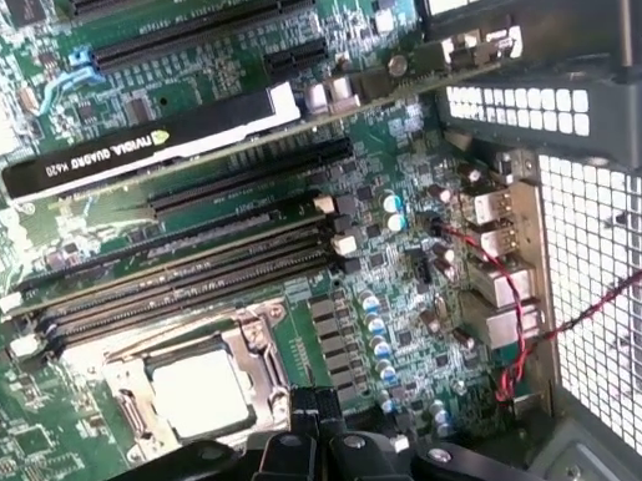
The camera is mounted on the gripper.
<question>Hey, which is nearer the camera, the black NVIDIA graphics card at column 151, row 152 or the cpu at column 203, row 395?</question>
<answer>black NVIDIA graphics card</answer>
